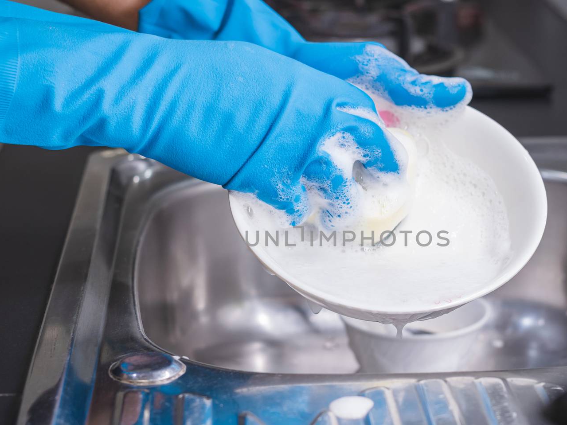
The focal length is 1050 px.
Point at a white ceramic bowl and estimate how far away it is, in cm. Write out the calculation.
Position in the image: (513, 196)
Opposite edges: (298, 292), (539, 173)
Span in pixels = sqrt((539 - 298)**2 + (292 - 173)**2) = 269 px
Physical span ~ 16.5 cm
Distance from the camera = focal length * physical span / span in pixels = 1050 * 16.5 / 269 = 64.4 cm
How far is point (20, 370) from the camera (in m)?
0.604
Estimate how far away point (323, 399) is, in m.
0.579
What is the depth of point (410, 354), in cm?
69.4
